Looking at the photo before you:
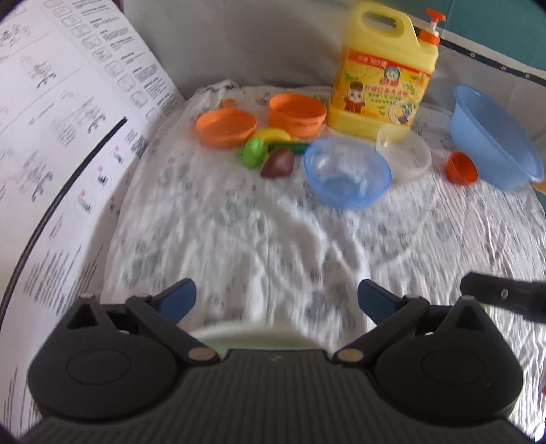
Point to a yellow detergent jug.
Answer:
(384, 68)

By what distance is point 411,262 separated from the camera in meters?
0.260

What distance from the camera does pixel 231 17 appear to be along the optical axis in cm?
38.6

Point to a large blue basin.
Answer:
(491, 136)

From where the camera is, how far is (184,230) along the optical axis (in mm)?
268

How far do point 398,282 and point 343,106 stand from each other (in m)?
0.277

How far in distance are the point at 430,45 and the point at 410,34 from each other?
3.8cm

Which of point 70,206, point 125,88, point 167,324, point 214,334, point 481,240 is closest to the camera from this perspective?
point 167,324

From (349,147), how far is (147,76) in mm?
431

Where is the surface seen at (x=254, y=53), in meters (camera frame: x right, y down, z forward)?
(-0.043, -0.344, 0.445)

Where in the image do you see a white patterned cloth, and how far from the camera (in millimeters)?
(273, 239), 268 millimeters

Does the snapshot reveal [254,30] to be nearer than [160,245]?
No

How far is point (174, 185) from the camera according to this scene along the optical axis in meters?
0.305

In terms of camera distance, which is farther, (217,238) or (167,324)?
(217,238)

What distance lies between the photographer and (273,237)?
269 millimetres

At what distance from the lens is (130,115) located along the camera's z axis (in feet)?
1.188

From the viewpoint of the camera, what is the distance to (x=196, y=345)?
64mm

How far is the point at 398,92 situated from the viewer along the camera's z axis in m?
0.324

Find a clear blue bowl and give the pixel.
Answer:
[346,172]

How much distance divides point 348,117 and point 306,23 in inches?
8.76

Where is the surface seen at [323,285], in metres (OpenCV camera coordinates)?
(0.047, 0.064, 0.239)

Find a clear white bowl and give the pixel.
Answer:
[404,152]

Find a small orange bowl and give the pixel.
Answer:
(462, 167)
